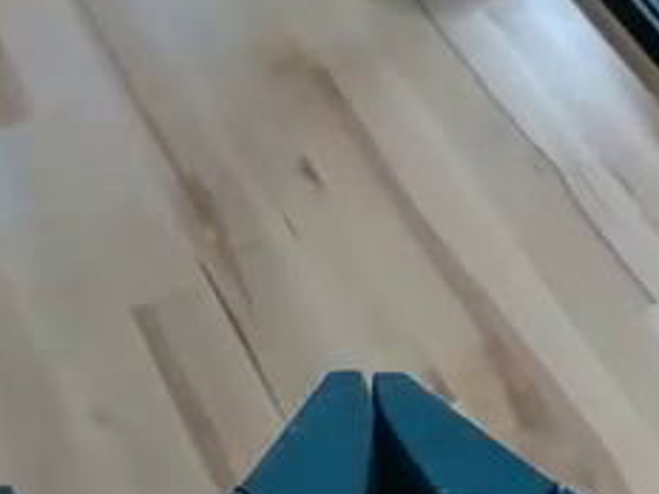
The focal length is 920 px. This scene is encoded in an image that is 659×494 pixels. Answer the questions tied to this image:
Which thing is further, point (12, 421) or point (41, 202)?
point (41, 202)

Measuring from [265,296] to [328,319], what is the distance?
0.035 metres

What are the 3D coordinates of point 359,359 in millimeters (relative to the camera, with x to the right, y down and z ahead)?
(15, 58, 474)

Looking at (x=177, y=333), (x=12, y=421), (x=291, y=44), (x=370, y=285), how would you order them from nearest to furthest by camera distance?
(x=12, y=421), (x=177, y=333), (x=370, y=285), (x=291, y=44)

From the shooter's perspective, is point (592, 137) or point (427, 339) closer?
point (427, 339)

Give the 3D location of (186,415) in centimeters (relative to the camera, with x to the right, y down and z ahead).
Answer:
(-6.9, 8.1, 43.8)

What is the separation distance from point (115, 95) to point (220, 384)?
18.7cm

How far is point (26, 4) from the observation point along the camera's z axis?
0.551 meters

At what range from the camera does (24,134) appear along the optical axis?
1.643ft

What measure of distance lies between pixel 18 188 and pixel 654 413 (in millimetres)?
358

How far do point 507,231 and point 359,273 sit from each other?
0.321ft

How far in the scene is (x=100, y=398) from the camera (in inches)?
17.02

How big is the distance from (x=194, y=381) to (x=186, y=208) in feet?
0.334

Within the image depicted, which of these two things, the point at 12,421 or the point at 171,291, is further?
the point at 171,291

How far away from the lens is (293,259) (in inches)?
19.57

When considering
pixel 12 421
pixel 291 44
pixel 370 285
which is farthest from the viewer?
pixel 291 44

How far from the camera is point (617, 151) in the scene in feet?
1.951

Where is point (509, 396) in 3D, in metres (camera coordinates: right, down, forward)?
(0.094, 0.078, 0.483)

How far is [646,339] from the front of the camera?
20.53 inches

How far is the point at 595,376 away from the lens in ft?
1.644

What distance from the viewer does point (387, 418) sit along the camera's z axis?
0.092 metres

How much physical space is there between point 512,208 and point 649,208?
0.092 metres

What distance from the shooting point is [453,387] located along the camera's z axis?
1.567ft
